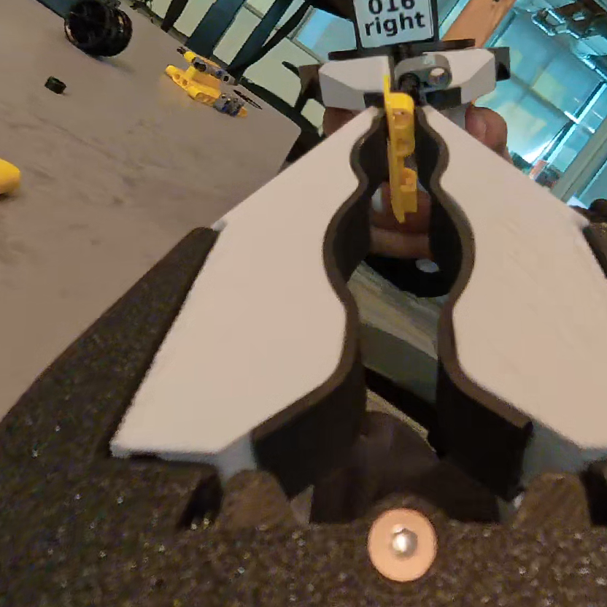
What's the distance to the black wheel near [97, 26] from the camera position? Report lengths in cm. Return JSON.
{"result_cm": 33.5}

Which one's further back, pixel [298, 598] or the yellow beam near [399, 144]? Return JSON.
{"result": "yellow beam near [399, 144]"}

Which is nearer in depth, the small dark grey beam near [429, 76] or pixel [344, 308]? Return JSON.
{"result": "pixel [344, 308]"}

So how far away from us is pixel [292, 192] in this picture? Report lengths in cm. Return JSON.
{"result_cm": 10.3}

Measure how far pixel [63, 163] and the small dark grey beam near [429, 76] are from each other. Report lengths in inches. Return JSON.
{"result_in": 4.9}

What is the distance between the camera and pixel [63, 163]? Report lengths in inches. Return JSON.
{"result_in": 8.0}

